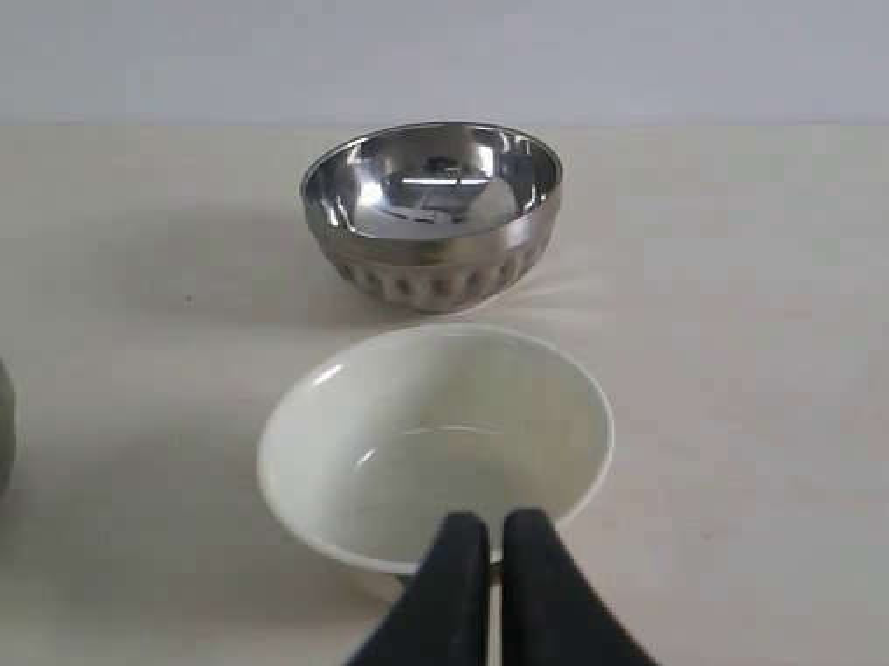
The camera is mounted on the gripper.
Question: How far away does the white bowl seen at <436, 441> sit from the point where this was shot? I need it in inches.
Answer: The depth of the white bowl seen at <436, 441> is 14.9 inches.

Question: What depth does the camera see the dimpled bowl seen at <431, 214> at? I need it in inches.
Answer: From where the picture was taken, the dimpled bowl seen at <431, 214> is about 19.5 inches away.

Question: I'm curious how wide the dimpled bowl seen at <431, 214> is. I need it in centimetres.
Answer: Side to side, the width of the dimpled bowl seen at <431, 214> is about 12.4 centimetres.

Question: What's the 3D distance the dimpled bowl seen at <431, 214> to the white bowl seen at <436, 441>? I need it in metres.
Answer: distance from the dimpled bowl seen at <431, 214> to the white bowl seen at <436, 441> is roughly 0.166 metres

